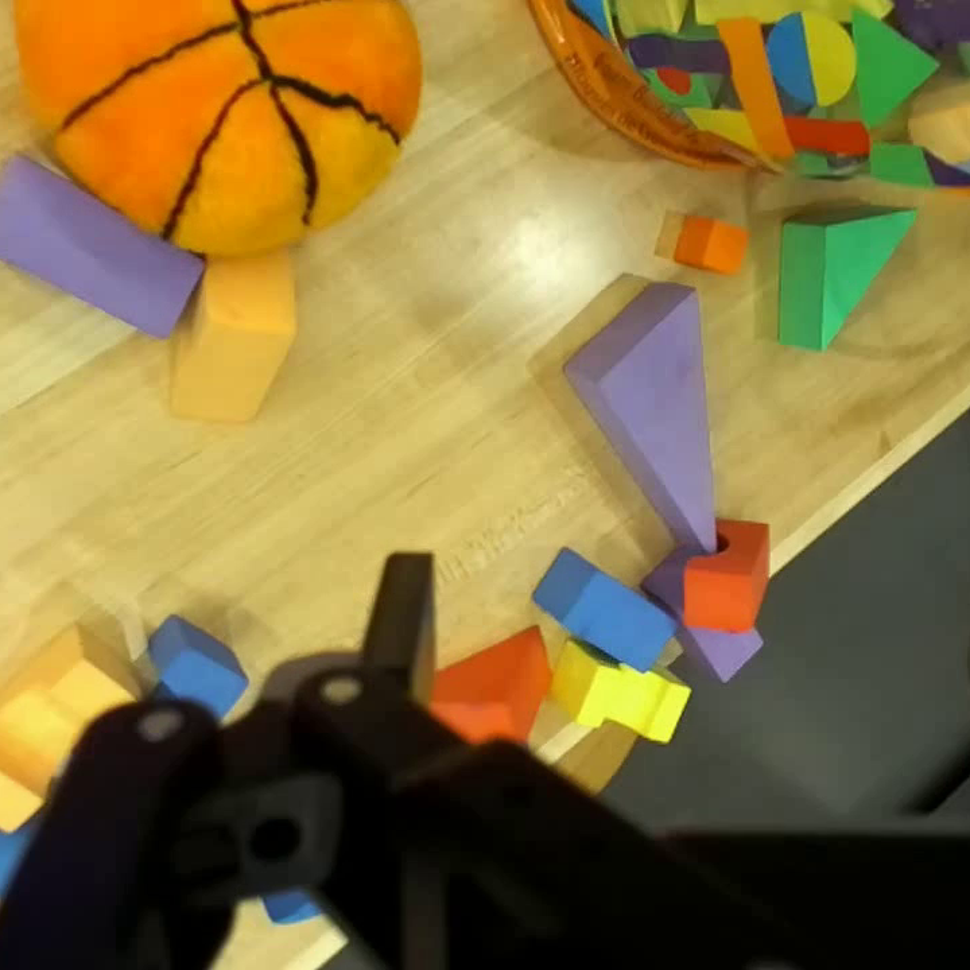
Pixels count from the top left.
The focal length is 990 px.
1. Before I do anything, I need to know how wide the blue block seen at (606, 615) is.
about 3.7 cm
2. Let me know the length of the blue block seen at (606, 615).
about 7.9 cm
